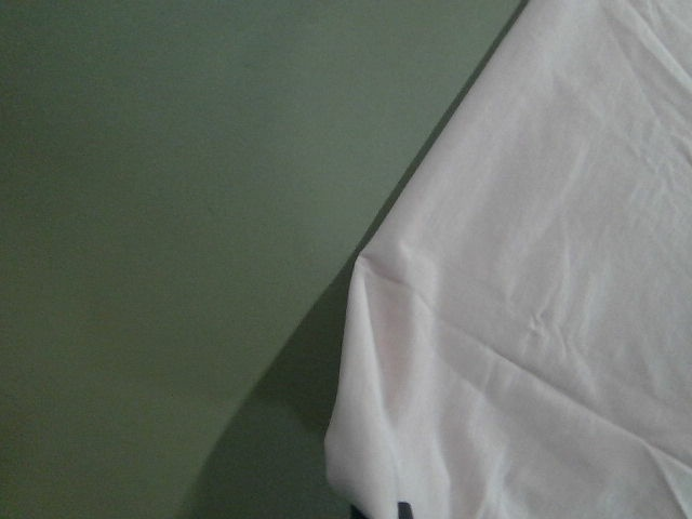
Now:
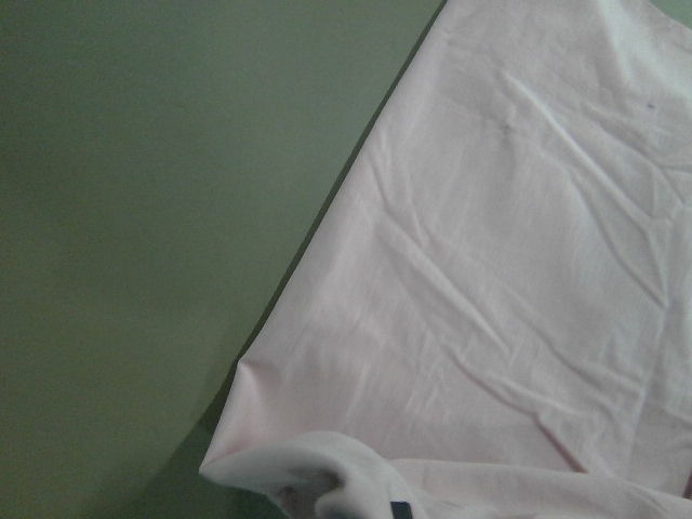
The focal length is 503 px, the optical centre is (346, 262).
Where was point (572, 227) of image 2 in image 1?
out of view
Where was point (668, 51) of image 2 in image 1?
out of view
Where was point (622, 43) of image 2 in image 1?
out of view
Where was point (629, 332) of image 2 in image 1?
out of view
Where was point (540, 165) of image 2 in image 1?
out of view
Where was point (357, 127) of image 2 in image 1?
out of view
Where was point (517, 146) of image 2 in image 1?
out of view
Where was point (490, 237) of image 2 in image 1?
out of view
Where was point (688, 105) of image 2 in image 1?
out of view
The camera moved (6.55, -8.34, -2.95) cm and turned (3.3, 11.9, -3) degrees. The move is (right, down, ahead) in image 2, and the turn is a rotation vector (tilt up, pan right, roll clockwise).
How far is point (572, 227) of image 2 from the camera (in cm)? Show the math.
Same point in image 1: out of view, so can't triangulate
Estimated depth ~ 33.9 cm
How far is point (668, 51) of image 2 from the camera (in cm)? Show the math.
Same point in image 1: out of view, so can't triangulate
Estimated depth ~ 39.3 cm
